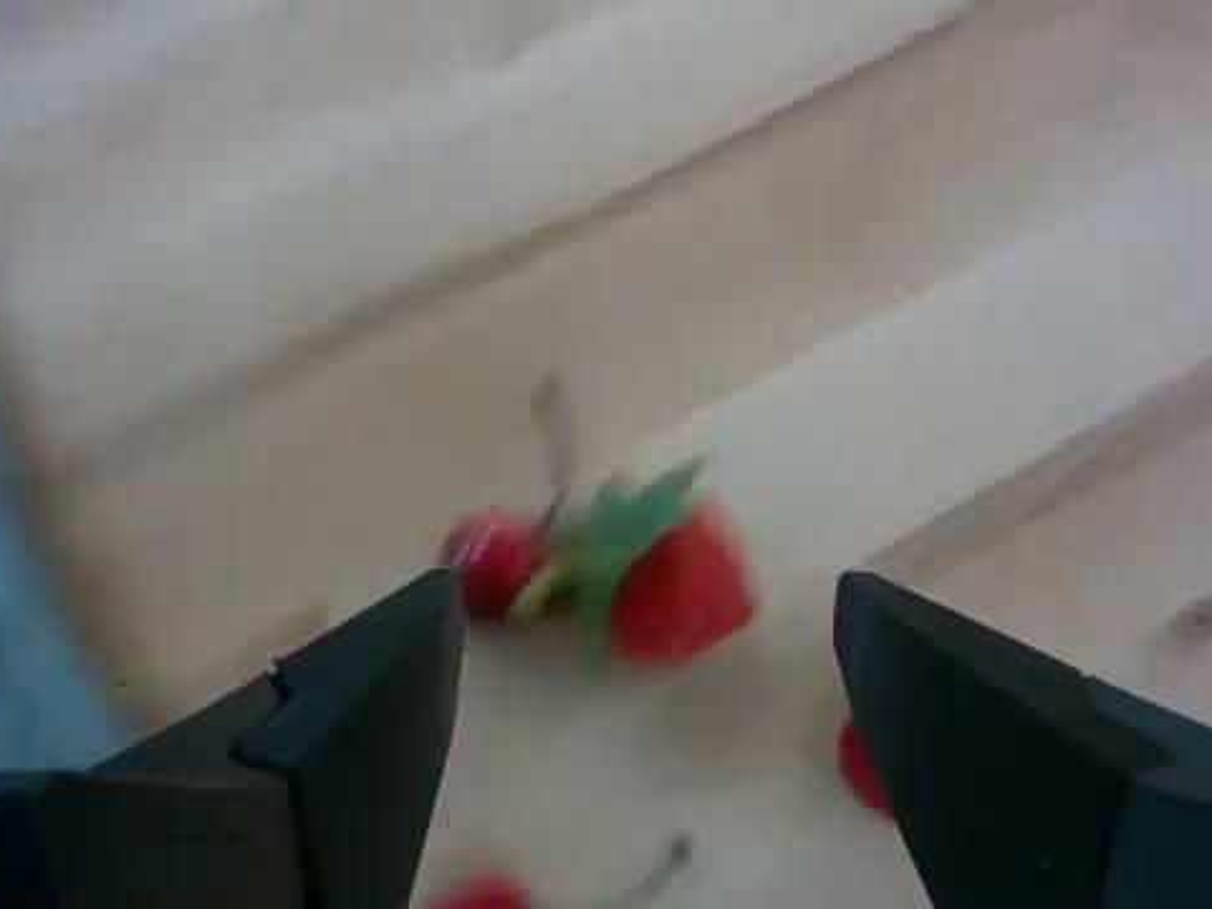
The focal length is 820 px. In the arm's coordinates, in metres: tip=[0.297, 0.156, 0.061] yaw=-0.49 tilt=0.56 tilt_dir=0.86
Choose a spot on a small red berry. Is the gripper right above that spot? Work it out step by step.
Small red berry: at (488, 556)
Going straight down, the gripper lands at: (610, 609)
Offset right in the image ~ -0.021 m
Offset up in the image ~ 0.009 m
Image right, in the arm's axes = (cos(yaw), sin(yaw)) = (cos(-0.49), sin(-0.49)) = (0.882, -0.471)
Image up, in the arm's axes = (-sin(yaw), cos(yaw)) = (0.471, 0.882)
Move = offset right * image right + offset up * image up = -0.021 * (0.882, -0.471) + 0.009 * (0.471, 0.882) = (-0.014, 0.018) m
New position = tip + move = (0.297, 0.156) + (-0.014, 0.018) = (0.283, 0.174) m
Distance to move = sqrt((-0.014)**2 + 0.018**2) = 0.023 m
Lined up (within 0.02 m)? 0.023 >= 0.02, so no
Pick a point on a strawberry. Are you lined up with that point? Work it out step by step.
Strawberry: at (675, 587)
Going straight down, the gripper lands at: (610, 609)
Offset right in the image ~ 0.012 m
Offset up in the image ~ 0.004 m
Image right, in the arm's axes = (cos(yaw), sin(yaw)) = (cos(-0.49), sin(-0.49)) = (0.882, -0.471)
Image up, in the arm's axes = (-sin(yaw), cos(yaw)) = (0.471, 0.882)
Move = offset right * image right + offset up * image up = 0.012 * (0.882, -0.471) + 0.004 * (0.471, 0.882) = (0.012, -0.002) m
New position = tip + move = (0.297, 0.156) + (0.012, -0.002) = (0.309, 0.154) m
Distance to move = sqrt(0.012**2 + (-0.002)**2) = 0.012 m
Lined up (within 0.02 m)? 0.012 < 0.02, so yes
